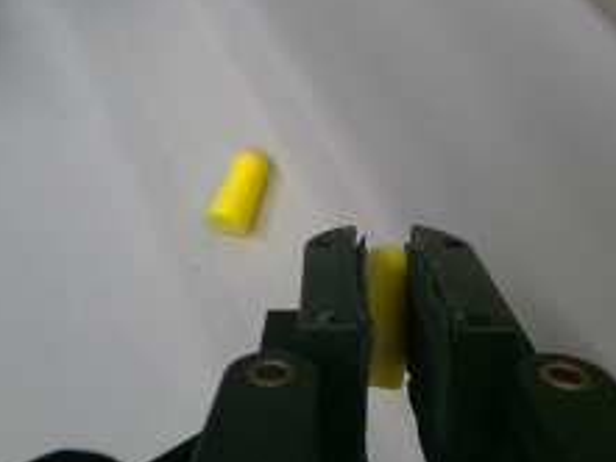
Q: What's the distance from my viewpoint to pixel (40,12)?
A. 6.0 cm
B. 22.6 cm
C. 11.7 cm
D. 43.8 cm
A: B
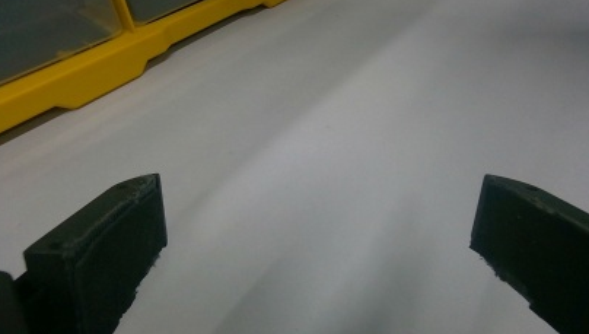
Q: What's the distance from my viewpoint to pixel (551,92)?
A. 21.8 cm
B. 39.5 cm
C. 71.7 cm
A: A
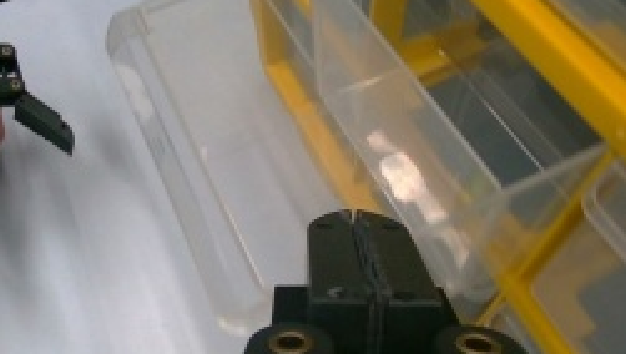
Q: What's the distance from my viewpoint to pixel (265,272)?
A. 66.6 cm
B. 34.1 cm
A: B
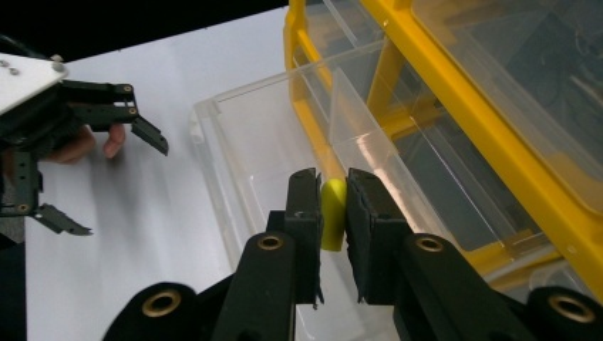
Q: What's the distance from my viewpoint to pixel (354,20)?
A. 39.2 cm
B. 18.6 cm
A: B
